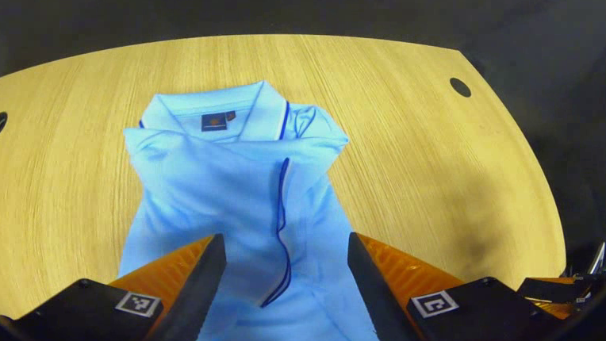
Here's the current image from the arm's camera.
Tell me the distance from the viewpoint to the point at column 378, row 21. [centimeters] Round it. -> 35cm
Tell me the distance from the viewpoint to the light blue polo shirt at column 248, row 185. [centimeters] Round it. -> 24cm
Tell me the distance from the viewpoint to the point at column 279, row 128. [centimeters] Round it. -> 28cm
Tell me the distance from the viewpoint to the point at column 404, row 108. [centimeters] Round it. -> 34cm
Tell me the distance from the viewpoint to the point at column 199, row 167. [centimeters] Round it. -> 23cm
